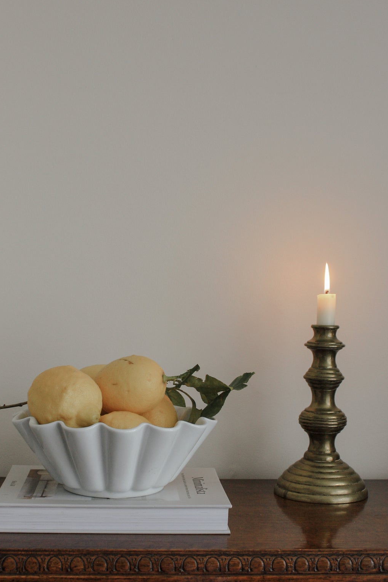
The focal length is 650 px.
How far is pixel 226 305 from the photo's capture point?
107 cm

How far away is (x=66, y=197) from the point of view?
3.43ft

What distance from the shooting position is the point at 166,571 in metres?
0.70

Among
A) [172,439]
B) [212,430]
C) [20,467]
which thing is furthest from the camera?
[212,430]

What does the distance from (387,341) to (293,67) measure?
48 cm

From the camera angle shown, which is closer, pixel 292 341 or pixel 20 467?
pixel 20 467

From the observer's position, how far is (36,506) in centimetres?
74

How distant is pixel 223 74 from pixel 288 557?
75cm

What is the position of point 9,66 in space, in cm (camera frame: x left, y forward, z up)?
(29, 104, 36)

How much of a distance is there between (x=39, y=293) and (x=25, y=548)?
1.48 feet

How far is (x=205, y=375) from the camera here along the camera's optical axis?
40.6 inches

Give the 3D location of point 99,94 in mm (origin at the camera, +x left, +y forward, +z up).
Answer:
(152, 1056, 316)

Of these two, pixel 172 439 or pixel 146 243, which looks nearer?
pixel 172 439

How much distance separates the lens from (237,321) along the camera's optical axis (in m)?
1.08

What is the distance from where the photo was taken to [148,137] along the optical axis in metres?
1.06

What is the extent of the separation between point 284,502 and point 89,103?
2.25 ft

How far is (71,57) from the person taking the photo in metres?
1.05

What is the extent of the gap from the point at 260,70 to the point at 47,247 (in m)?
0.45

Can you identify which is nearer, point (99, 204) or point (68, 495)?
point (68, 495)

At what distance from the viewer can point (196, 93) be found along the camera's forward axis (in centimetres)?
107

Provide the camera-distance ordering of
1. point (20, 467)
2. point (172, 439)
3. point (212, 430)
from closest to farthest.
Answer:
point (172, 439) → point (20, 467) → point (212, 430)

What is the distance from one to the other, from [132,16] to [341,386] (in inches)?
27.3

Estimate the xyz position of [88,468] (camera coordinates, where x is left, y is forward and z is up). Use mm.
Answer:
(123, 745, -207)
